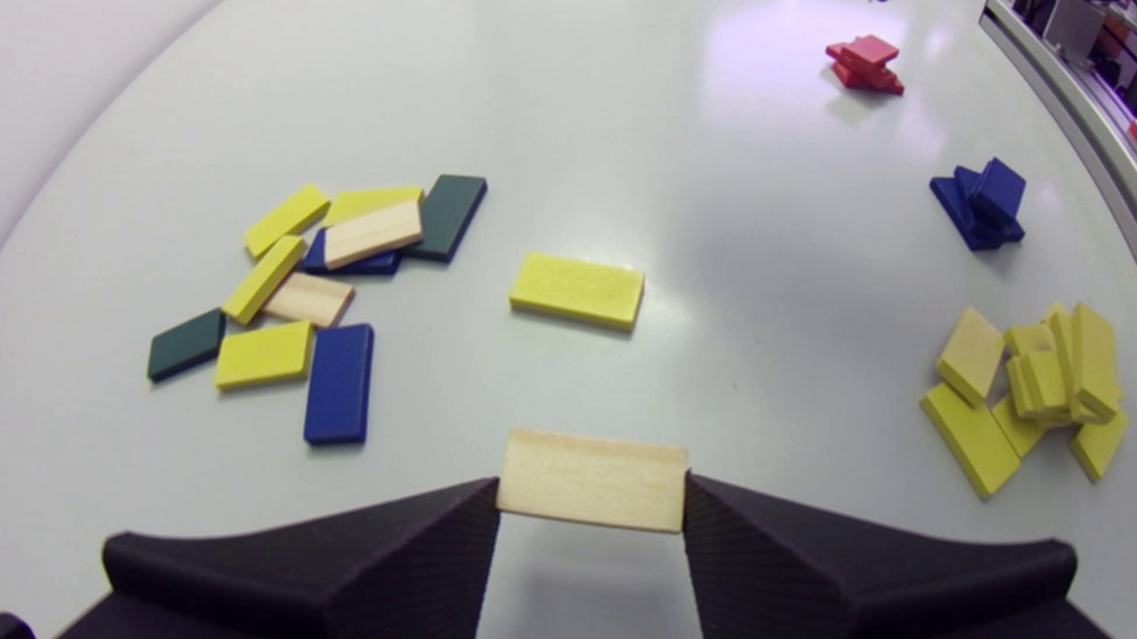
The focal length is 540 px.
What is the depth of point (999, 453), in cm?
13.6
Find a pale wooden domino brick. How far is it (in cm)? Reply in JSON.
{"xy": [591, 480], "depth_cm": 14.6}
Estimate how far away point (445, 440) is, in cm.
15.6
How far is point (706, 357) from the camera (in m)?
0.167
